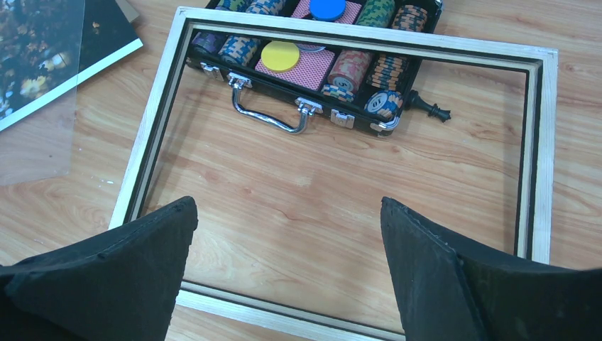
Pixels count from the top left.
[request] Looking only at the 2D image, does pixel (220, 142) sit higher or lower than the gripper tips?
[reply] In the 2D image, pixel (220, 142) appears higher than the gripper tips.
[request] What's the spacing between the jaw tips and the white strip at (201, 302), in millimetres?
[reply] 213mm away.
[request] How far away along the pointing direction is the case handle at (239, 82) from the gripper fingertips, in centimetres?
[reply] 24.0cm or so.
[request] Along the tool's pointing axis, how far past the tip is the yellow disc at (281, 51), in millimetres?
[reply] 286mm in the pointing direction.
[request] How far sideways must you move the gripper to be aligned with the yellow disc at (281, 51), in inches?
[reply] Something like 0.6in left.
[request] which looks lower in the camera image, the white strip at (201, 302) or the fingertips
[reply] In the camera image, the white strip at (201, 302) appears lower than the fingertips.
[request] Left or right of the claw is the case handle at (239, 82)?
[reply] From what I can see, left.
